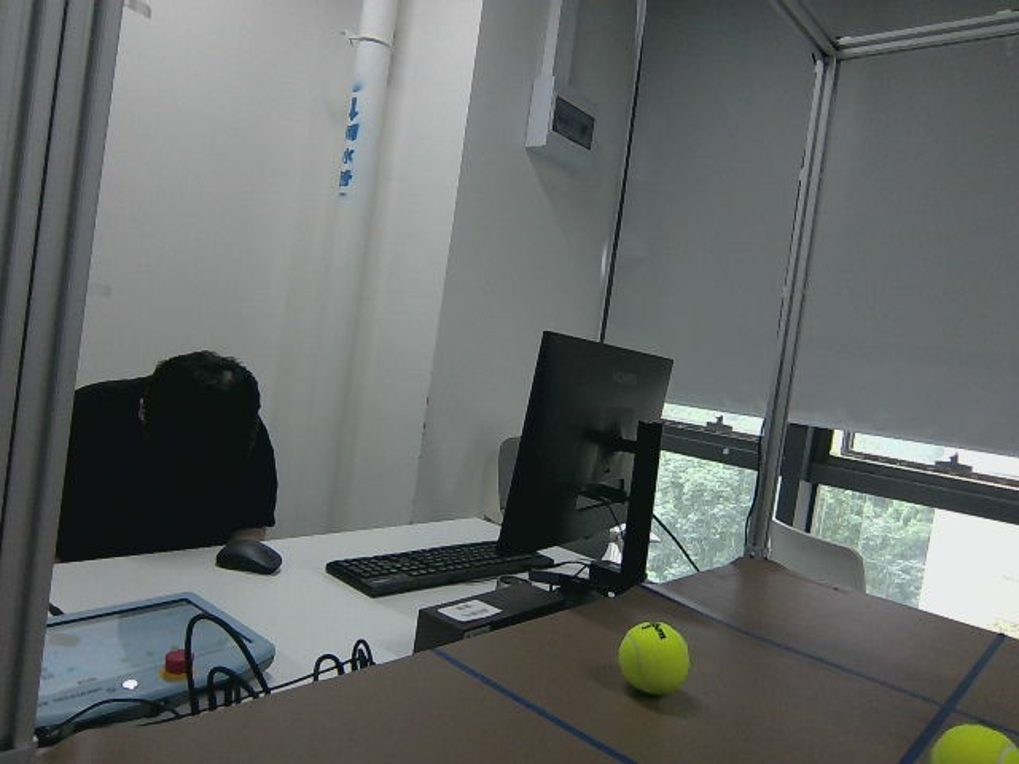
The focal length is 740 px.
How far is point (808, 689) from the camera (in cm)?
78.8
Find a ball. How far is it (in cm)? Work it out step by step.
Pixel: (653, 648)
Opposite edges: (654, 623), (654, 694)
Size in pixels = 694 − 623 = 71 px
Actual size ≈ 6.6 cm
Distance = focal length × actual size ÷ size in pixels = 740 × 6.6 ÷ 71 = 68.8 cm
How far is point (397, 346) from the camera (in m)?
2.504
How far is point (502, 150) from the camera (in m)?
2.576
